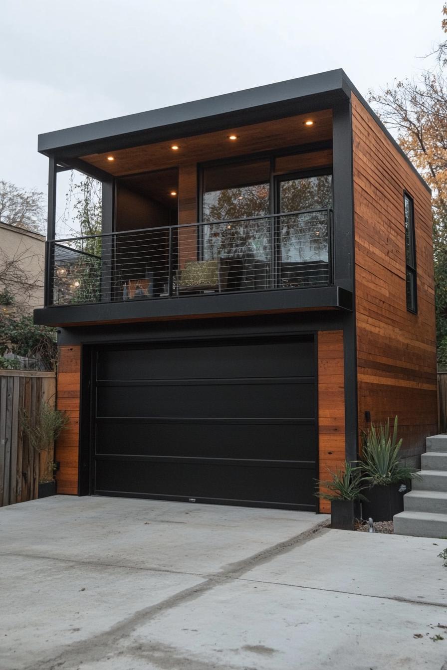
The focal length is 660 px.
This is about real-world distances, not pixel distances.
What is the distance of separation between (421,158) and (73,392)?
44.3ft

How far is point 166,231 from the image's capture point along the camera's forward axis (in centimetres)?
1053

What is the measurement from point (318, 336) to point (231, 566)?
3.23 meters

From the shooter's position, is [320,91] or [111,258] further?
[111,258]

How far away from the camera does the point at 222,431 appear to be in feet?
27.5

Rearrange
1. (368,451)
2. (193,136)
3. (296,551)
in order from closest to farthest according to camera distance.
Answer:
(296,551), (368,451), (193,136)

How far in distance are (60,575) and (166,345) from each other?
414 centimetres

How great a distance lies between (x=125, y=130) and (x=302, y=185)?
8.03 ft

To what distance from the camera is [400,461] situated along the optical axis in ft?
27.5

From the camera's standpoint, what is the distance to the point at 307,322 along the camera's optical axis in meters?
7.80

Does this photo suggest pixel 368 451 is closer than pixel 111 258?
Yes

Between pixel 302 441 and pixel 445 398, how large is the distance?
4774 mm

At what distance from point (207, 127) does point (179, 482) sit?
4525 millimetres

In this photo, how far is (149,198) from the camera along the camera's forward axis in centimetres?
1095

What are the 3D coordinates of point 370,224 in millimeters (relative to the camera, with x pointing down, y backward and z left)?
(-1390, -8328, -1848)

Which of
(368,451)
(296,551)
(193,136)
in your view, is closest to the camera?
(296,551)

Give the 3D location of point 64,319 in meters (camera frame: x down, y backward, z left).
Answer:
(-0.20, -8.73, 2.10)

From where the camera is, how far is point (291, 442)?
7.95 meters

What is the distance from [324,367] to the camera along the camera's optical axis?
301 inches

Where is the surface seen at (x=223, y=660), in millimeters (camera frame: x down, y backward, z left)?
(1658, -3373, 1)

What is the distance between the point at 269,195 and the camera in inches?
360

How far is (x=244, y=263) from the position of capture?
8.80m

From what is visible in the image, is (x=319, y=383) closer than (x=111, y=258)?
Yes
